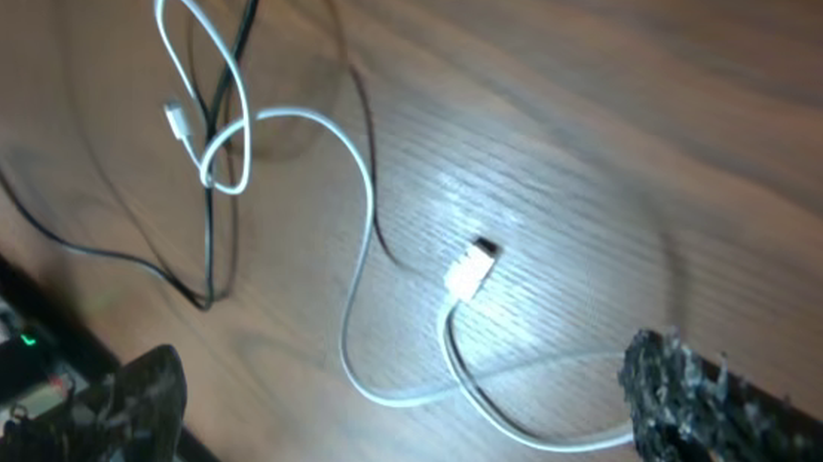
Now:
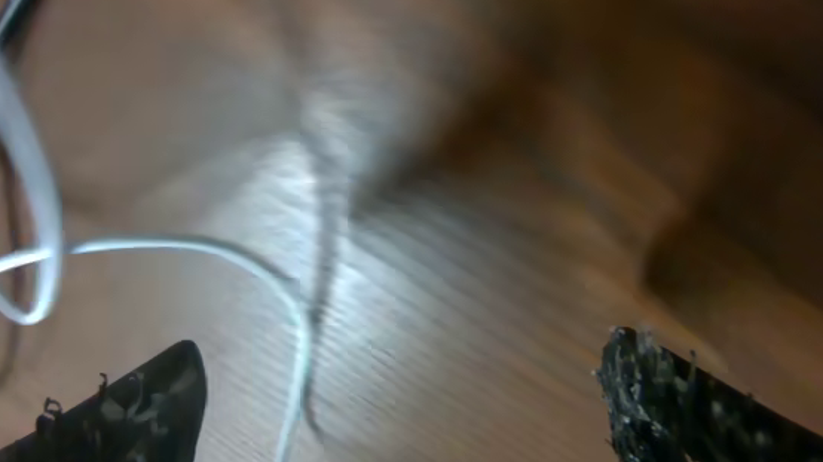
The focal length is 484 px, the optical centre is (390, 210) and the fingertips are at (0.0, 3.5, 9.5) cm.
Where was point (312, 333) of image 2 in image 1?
[372, 180]
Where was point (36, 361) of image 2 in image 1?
[248, 272]
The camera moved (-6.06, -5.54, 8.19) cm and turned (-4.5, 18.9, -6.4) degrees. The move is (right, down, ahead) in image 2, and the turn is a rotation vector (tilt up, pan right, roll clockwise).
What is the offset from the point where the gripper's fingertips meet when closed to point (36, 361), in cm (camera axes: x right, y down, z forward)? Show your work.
Same point in image 1: (248, 272)
Lens distortion: small
Without the rotation = (248, 272) rotated by (4.5, -18.9, 6.4) degrees = (45, 212)
Disparity in y = 212 − 361 = -149 px
Pixels from centre = 212 − 210 = 2 px
Depth = (focal length × move down − pixels from centre × move ahead) ÷ disparity = (484 × (-5.54) − 2 × 8.19) ÷ (-149) = (-2681.36 − 16.38) ÷ (-149) = -2697.74 ÷ (-149) = 18.1 cm
Right of the camera ≈ -13.4 cm
Down from the camera ≈ 5.7 cm
From the fingertips = (right, down, depth) − fingertips = (-13.4, 5.7, 18.1) − (0.0, 3.5, 9.5) = (-13.4, 2.2, 8.6) cm
Is that point where the fingertips would close? no
